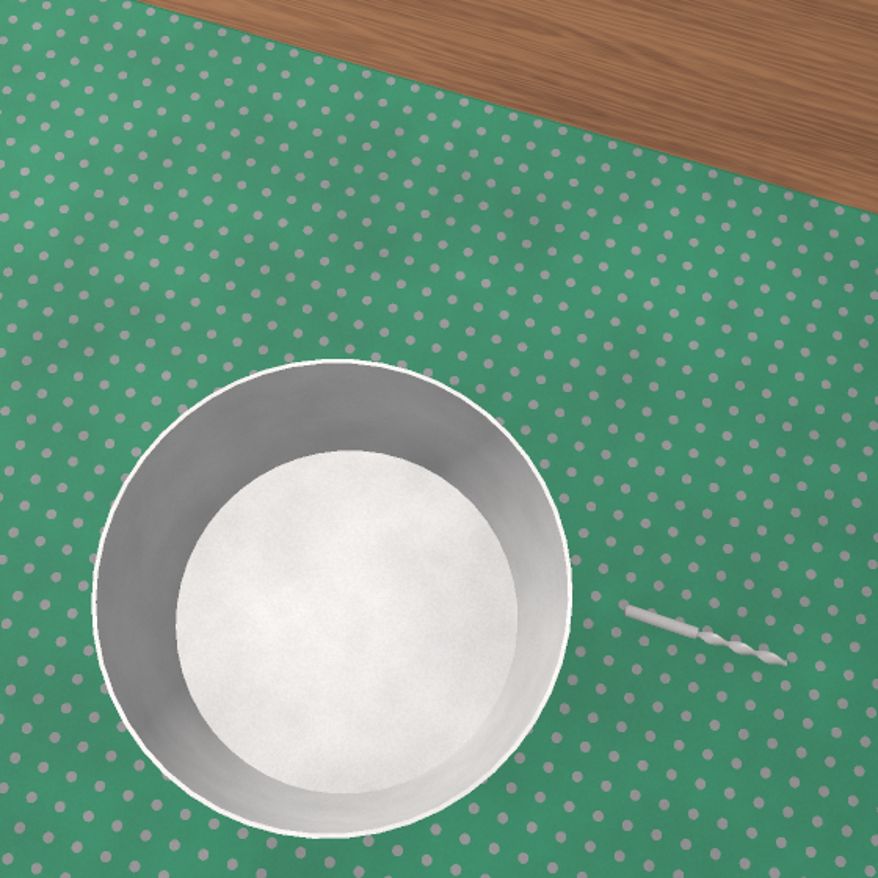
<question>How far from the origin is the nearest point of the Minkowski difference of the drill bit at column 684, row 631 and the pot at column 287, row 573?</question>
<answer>32 millimetres.</answer>
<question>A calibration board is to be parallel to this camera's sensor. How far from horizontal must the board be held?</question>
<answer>15 deg.</answer>
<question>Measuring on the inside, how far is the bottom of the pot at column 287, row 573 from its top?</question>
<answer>67 millimetres.</answer>
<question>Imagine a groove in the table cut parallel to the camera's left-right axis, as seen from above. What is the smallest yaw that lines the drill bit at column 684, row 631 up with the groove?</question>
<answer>19 deg.</answer>
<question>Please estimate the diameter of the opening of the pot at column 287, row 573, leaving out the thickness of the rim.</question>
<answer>123 millimetres.</answer>
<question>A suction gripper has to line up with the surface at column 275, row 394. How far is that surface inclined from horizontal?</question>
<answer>87 deg.</answer>
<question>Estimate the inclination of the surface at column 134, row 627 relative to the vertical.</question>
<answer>6 deg.</answer>
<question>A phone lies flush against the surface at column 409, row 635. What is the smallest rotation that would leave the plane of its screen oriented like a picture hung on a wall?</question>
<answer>90 deg.</answer>
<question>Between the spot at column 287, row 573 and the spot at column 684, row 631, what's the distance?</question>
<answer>127 millimetres.</answer>
